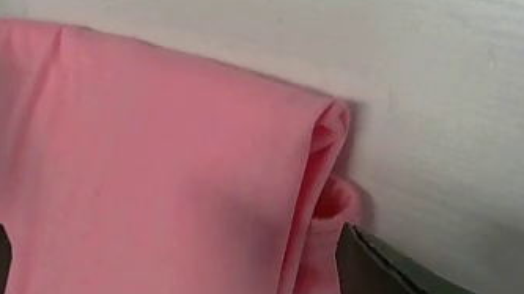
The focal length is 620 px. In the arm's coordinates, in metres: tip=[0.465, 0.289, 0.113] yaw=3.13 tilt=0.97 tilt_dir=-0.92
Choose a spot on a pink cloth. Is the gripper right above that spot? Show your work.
Pink cloth: at (161, 189)
Where the gripper would land: (346, 185)
Offset right in the picture ≈ -0.073 m
Offset up in the picture ≈ -0.010 m
Picture right, in the arm's axes = (cos(yaw), sin(yaw)) = (cos(3.13), sin(3.13)) = (-1.000, 0.012)
Picture up, in the arm's axes = (-sin(yaw), cos(yaw)) = (-0.012, -1.000)
Move = offset right * picture right + offset up * picture up = -0.073 * (-1.000, 0.012) + (-0.010) * (-0.012, -1.000) = (0.073, 0.009) m
New position = tip + move = (0.465, 0.289) + (0.073, 0.009) = (0.538, 0.298) m
Length of the move = sqrt(0.073^2 + 0.009^2) = 0.074 m
Lined up (within 0.02 m)? 0.074 >= 0.02, so no
